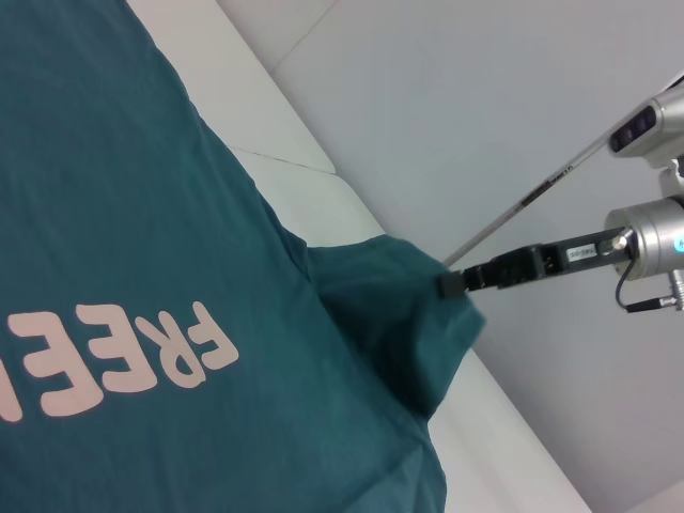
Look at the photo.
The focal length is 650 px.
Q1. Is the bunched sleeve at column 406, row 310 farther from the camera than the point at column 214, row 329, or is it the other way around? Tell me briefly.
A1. Looks like the bunched sleeve at column 406, row 310.

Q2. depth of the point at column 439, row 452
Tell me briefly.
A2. Estimated at 552 mm.

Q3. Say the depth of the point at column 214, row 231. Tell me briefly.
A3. Approximately 498 mm.

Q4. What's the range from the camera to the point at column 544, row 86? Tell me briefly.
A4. It's roughly 776 mm from the lens.

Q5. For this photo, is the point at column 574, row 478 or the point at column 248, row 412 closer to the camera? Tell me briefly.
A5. The point at column 248, row 412, it seems.

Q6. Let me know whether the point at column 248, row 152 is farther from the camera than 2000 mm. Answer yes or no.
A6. No

